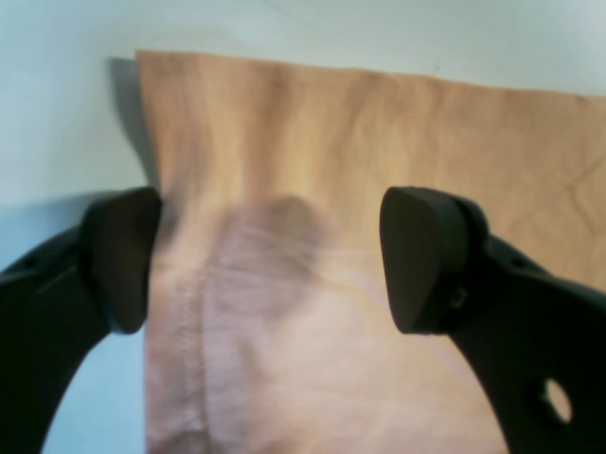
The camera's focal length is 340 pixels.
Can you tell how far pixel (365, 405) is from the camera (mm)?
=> Estimated at 139mm.
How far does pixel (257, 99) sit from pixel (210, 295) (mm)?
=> About 77mm, straight-line.
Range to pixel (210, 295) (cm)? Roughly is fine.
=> Depth: 12cm.
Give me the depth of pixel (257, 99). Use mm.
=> Roughly 134mm.
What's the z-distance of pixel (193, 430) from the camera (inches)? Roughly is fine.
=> I'd estimate 5in.
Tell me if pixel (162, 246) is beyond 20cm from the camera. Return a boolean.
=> false
